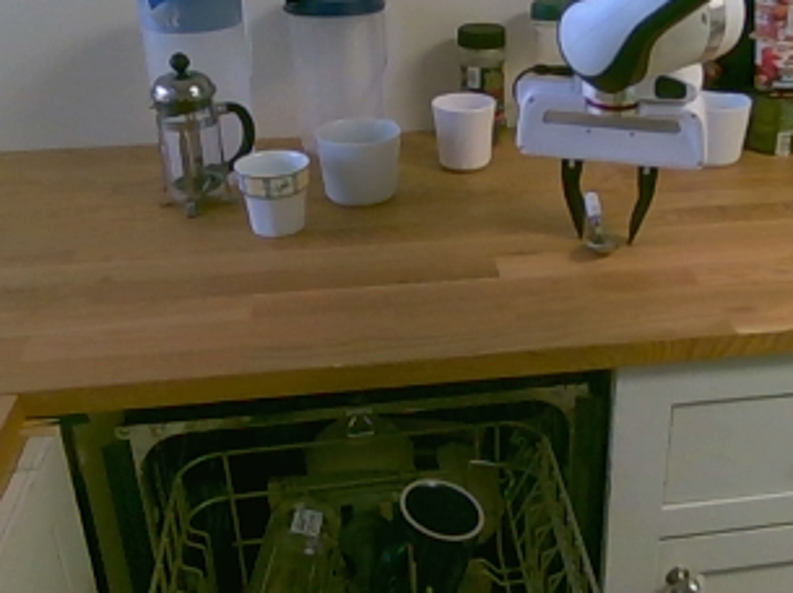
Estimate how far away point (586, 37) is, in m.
0.876
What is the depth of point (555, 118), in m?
1.080
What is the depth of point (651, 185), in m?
1.093
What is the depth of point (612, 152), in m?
1.078
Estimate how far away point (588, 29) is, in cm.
87.3
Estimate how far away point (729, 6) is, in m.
0.916
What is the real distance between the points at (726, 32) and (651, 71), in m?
0.088
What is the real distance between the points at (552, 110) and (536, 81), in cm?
3.4
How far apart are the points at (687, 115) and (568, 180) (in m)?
0.153
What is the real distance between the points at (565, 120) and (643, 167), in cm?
9.5
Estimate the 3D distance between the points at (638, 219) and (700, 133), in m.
0.125
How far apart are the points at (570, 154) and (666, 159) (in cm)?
10.0
